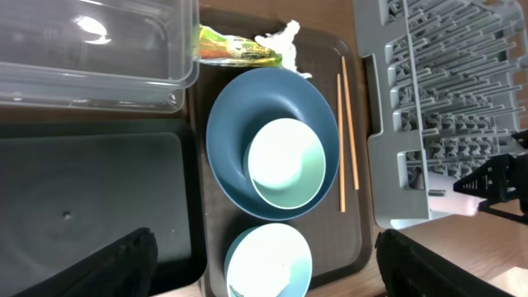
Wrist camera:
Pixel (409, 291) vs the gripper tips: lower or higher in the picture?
Lower.

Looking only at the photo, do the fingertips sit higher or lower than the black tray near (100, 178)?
Lower.

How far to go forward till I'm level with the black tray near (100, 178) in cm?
17.9

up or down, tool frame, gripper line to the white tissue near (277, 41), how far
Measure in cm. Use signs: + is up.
4.2

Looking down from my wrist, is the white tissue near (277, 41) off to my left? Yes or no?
No.

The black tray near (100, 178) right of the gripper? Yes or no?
No.

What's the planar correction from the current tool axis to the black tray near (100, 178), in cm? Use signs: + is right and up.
[-18.3, -8.7]

